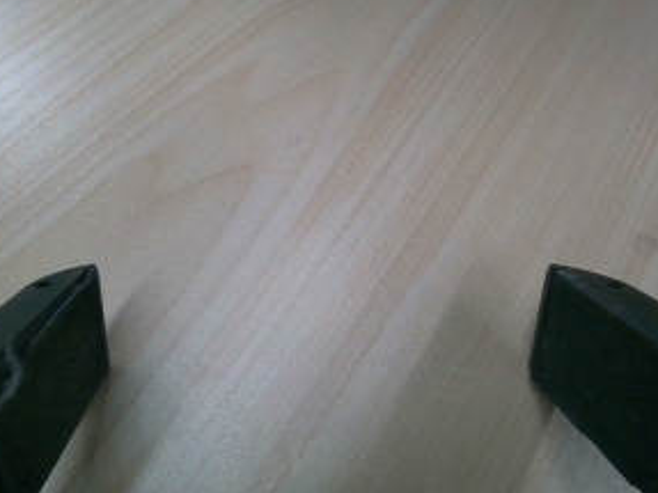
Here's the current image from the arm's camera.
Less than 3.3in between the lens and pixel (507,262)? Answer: No
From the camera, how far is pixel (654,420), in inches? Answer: 2.7in
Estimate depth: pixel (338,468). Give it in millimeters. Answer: 93mm
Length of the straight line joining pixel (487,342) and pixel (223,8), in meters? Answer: 0.124m
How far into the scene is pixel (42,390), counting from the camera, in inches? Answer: 2.6in
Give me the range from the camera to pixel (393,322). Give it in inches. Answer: 4.3in
